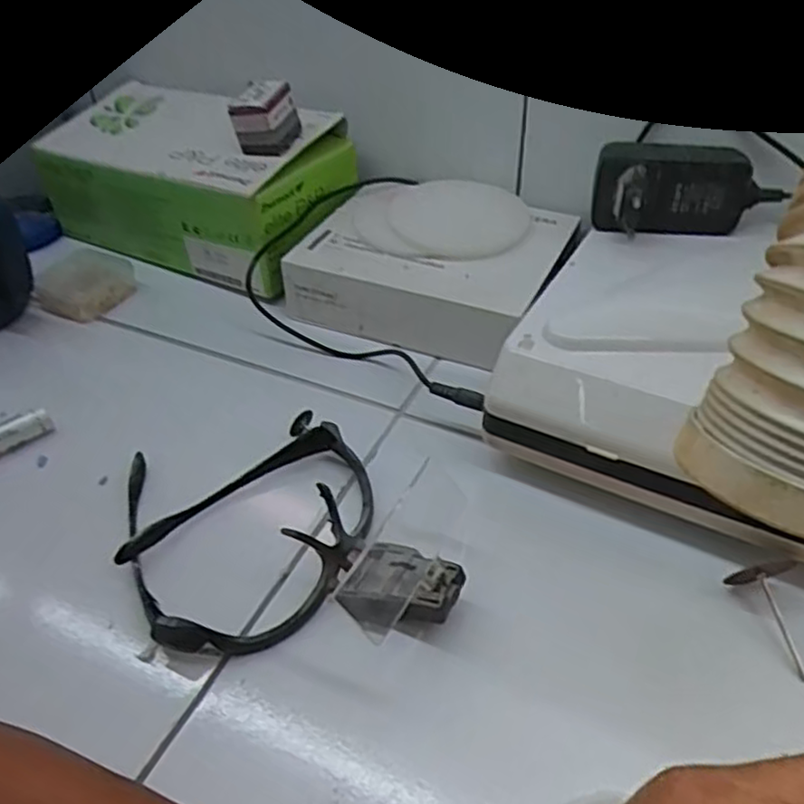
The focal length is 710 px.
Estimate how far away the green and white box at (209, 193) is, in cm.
54.6
